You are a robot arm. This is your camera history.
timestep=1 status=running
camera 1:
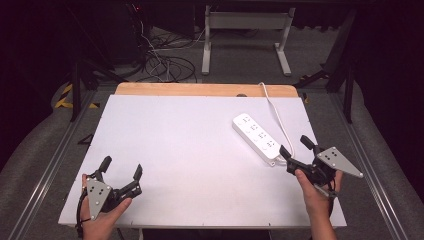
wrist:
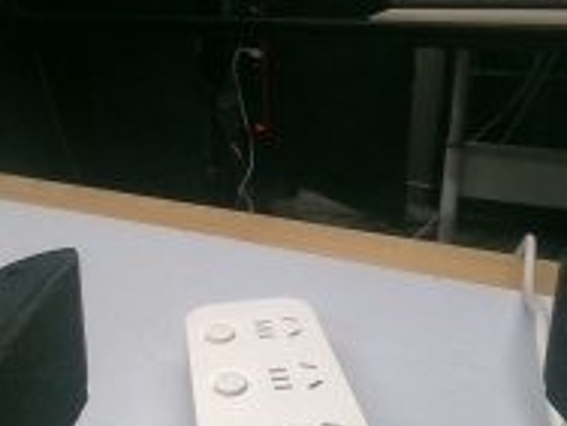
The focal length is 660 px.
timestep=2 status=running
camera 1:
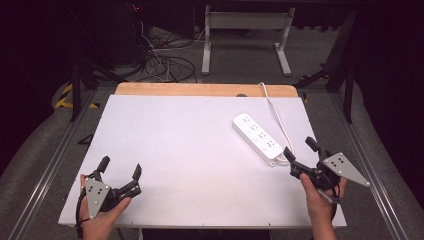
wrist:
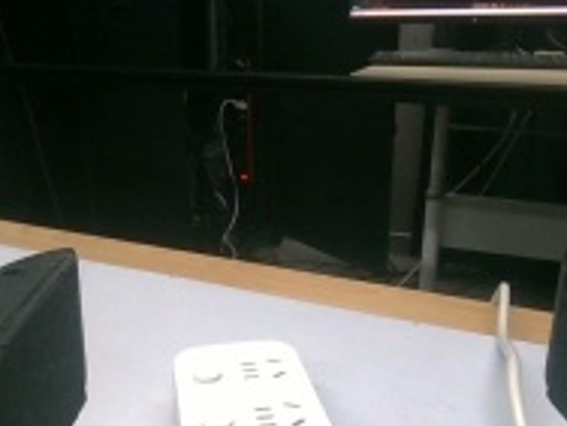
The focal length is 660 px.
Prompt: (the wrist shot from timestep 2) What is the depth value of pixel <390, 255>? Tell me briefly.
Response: Depth: 220 centimeters.

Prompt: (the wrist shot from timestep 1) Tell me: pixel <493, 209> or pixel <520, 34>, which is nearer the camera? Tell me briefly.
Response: I'd say pixel <520, 34>.

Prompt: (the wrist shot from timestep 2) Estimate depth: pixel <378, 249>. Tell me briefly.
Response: Estimated at 222 centimeters.

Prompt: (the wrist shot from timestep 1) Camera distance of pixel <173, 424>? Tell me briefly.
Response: Approximately 31 centimeters.

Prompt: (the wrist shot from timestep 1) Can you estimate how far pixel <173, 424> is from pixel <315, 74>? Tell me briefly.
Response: Around 202 centimeters.

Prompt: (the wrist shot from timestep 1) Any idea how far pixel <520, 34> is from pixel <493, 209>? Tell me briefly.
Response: ~97 centimeters

